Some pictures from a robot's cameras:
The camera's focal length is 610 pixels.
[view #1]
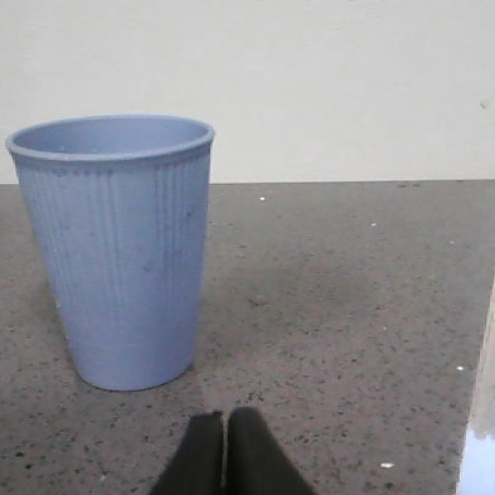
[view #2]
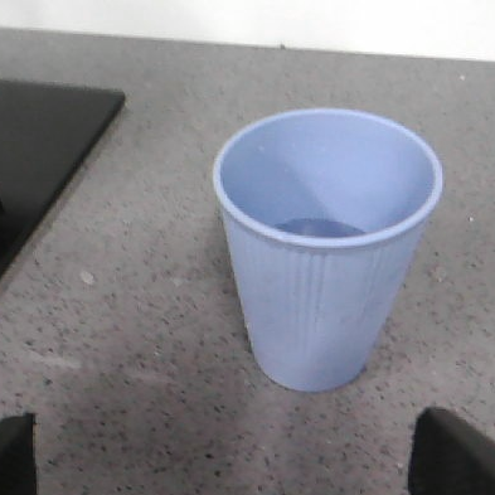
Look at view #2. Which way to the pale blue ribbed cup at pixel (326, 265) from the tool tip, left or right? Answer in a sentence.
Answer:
The side of the gripper that the pale blue ribbed cup at pixel (326, 265) is on is the right.
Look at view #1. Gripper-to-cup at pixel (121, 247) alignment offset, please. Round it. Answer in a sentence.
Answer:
Lining up the fingers on the cup at pixel (121, 247) means moving them 0.04 m left and 0.00 m up.
